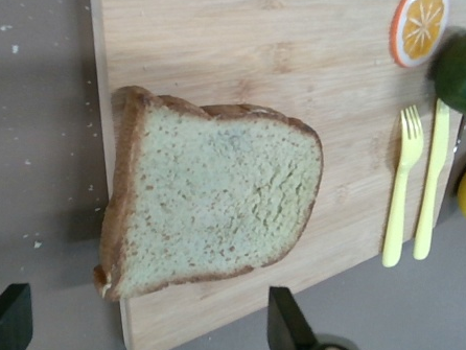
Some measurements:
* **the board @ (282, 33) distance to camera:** 0.236 m.
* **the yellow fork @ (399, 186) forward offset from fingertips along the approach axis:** 0.176 m.
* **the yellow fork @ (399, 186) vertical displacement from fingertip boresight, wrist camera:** Up by 0.008 m.
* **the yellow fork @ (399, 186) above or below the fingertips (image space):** Above.
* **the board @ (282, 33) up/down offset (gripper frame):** Up by 0.118 m.
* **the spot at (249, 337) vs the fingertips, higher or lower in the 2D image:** Lower.
